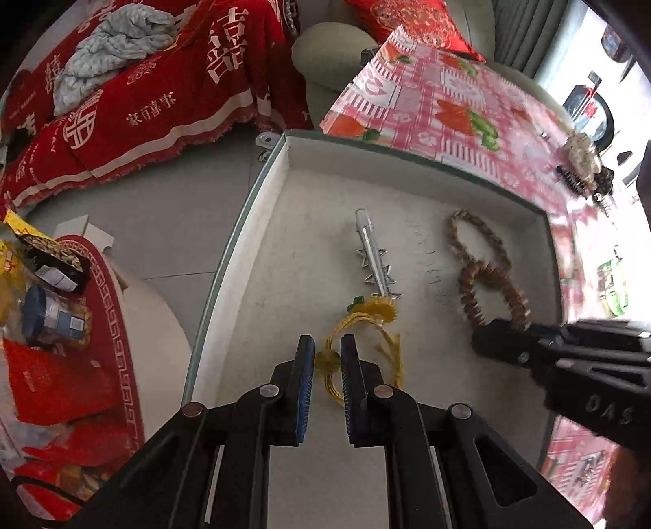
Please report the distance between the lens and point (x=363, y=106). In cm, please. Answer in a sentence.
From the viewpoint of this photo, point (x=363, y=106) is 21.1 centimetres away.
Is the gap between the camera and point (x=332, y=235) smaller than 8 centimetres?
no
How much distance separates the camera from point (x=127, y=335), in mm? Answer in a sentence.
Point (x=127, y=335) has a depth from the camera of 320 millimetres.
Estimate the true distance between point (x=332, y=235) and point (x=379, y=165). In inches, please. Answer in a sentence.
Point (x=332, y=235) and point (x=379, y=165) are 2.3 inches apart.
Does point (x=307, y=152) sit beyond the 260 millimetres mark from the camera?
no
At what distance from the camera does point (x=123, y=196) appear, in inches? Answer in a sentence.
From the lens, point (x=123, y=196) is about 31.1 inches away.
